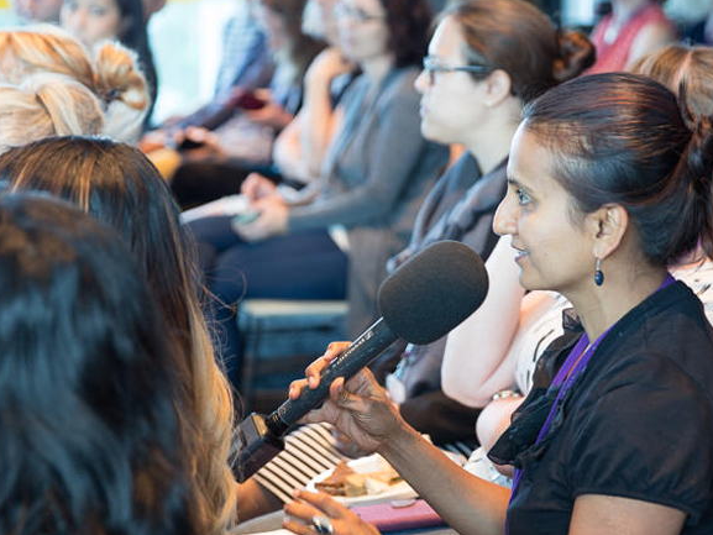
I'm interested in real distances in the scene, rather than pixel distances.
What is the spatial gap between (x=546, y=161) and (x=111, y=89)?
1.47 m

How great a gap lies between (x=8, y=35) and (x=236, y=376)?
5.39ft

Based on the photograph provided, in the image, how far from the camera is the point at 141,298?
968 millimetres

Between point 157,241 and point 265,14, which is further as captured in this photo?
point 265,14

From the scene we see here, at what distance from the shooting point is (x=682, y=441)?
1316 mm

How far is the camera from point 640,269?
1472 mm

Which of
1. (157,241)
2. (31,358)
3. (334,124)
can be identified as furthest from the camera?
(334,124)

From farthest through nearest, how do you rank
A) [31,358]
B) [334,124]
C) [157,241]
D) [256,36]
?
[256,36]
[334,124]
[157,241]
[31,358]

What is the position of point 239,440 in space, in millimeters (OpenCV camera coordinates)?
(-144, 212, 1545)

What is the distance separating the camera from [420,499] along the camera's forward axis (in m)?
1.90

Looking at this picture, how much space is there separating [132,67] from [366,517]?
1.37 m

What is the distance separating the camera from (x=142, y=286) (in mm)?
974

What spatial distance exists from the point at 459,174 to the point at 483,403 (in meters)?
0.72

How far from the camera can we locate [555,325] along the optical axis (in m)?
1.97

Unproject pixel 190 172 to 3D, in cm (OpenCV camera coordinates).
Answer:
(-57, -33, 439)

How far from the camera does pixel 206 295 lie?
5.55 feet

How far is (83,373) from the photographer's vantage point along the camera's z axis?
916 millimetres

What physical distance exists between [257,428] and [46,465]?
0.51m

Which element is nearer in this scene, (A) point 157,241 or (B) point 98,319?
(B) point 98,319

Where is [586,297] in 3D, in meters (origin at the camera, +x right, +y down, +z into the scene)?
(0.27, 0.03, 1.49)

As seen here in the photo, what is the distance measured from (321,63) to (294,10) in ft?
1.41

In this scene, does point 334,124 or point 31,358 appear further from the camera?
point 334,124

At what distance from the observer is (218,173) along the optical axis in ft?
14.6
